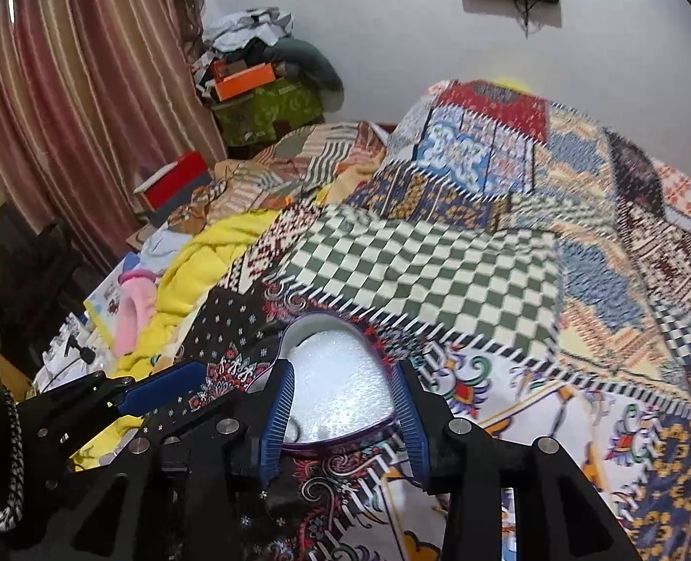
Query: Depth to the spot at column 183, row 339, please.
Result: 298 millimetres
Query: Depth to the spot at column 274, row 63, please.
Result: 1151 millimetres
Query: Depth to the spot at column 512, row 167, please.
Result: 448 millimetres
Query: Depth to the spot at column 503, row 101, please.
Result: 491 millimetres
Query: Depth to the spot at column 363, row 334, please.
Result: 202 millimetres
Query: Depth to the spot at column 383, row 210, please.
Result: 415 millimetres
